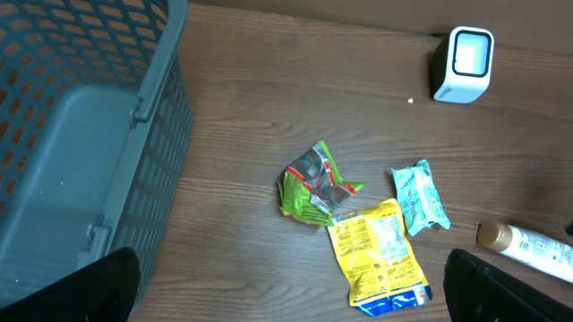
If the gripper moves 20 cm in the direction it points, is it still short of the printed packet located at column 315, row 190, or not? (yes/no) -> Yes
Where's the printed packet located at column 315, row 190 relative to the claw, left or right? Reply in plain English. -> For alignment with the printed packet located at column 315, row 190, the direction of travel is right.
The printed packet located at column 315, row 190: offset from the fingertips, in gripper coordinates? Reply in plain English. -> Using the gripper's own axes, the move from the fingertips to the printed packet located at column 315, row 190 is 4.4 cm to the right, 17.8 cm down and 33.3 cm forward.
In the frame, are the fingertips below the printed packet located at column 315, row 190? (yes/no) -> Yes.
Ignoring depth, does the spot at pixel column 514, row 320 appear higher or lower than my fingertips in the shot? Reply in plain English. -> In the shot, the spot at pixel column 514, row 320 appears lower than the fingertips.
